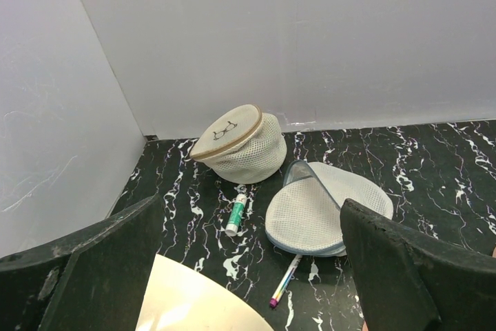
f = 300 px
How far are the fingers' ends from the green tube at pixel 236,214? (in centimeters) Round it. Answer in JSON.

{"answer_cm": 37}

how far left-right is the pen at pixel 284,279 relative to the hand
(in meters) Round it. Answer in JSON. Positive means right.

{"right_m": 0.04}

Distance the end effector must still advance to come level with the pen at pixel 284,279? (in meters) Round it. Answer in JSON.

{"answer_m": 0.07}

